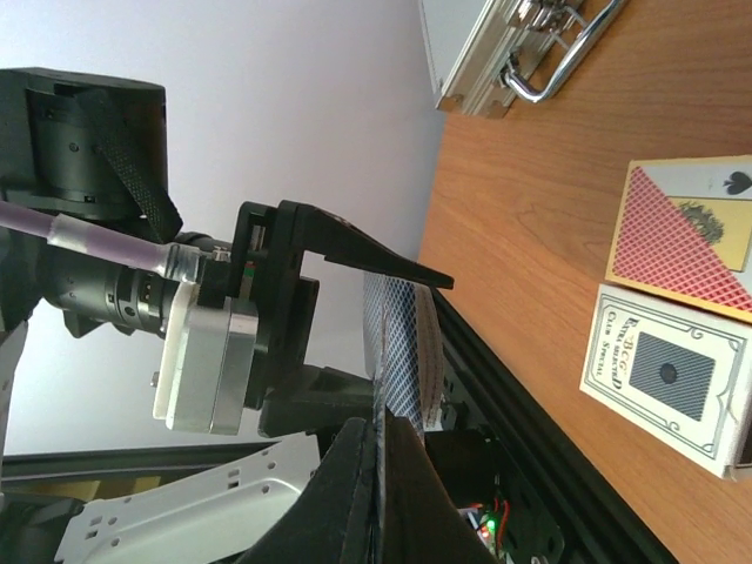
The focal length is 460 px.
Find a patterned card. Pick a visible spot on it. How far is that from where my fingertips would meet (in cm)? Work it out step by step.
Where the fingertips would meet: pixel (381, 444), depth ≈ 9.5 cm
Patterned card: pixel (683, 235), depth ≈ 20.9 cm
Ahead = object depth − fingertip depth = 20.9 − 9.5 = 11.4 cm
Right of the fingertips ≈ 14.0 cm
Down from the fingertips ≈ -5.5 cm
Straight-line distance = √(ahead² + right² + down²) = √(11.4² + 14.0² + (-5.5)²) = 18.9 cm
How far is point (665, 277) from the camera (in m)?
0.217
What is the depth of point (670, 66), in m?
0.241
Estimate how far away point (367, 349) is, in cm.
24.5
